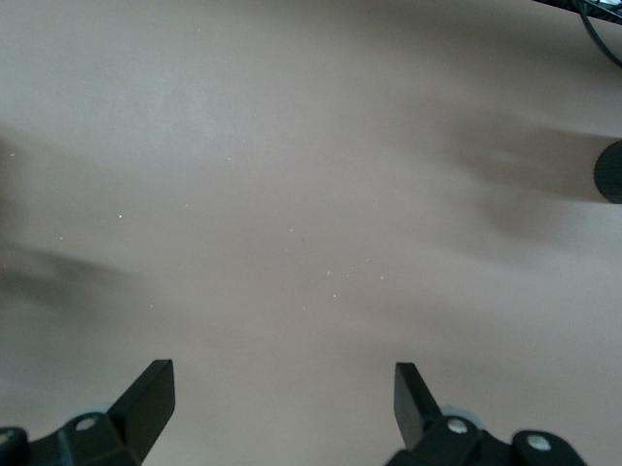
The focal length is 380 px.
1. What's the distance to point 283,28 from the camera position? Use a full sentence.
Point 283,28 has a depth from the camera of 54.9 cm.
2. If I'm looking through this camera, how far away is point 268,291? Use a full sentence.
The range from the camera to point 268,291 is 58.7 cm.
3. depth from camera for point 195,108
Use a full sentence.
Looking through the camera, point 195,108 is about 56.5 cm away.
4. Any idea how far point 195,108 is from point 384,71? Use a full sentence.
A string stretched from point 195,108 to point 384,71 would measure 28.5 cm.
5. What is the distance between the camera and point 593,69? Use a full sentence.
Point 593,69 appears at a camera distance of 53.7 cm.
6. How far from the camera would you say point 329,441 is? Use a full sentence.
From where the picture was taken, point 329,441 is about 60.7 cm away.
